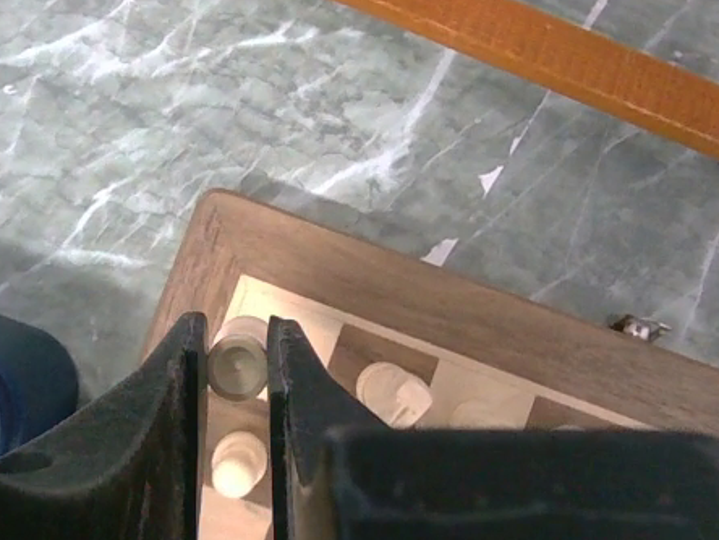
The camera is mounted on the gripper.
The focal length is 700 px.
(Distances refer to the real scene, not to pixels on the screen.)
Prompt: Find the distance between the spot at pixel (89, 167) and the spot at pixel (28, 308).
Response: Straight line: 5.3 cm.

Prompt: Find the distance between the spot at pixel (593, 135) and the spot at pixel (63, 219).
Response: Straight line: 18.3 cm.

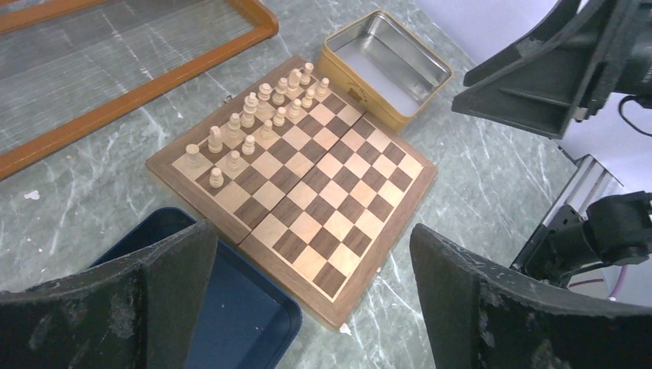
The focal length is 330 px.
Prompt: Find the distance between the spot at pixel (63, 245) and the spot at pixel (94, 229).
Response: Straight line: 3.0 cm.

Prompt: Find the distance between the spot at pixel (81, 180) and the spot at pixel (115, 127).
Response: Straight line: 7.8 cm.

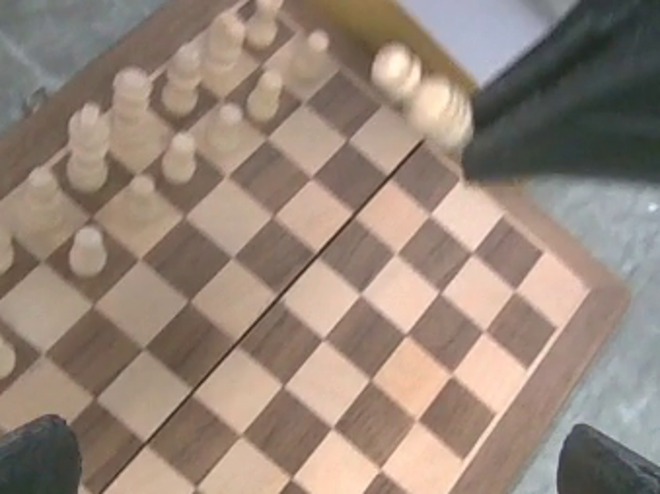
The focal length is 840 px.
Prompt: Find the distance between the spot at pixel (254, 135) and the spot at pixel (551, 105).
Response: Straight line: 22.0 cm.

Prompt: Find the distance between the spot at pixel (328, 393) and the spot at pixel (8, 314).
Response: Straight line: 14.6 cm.

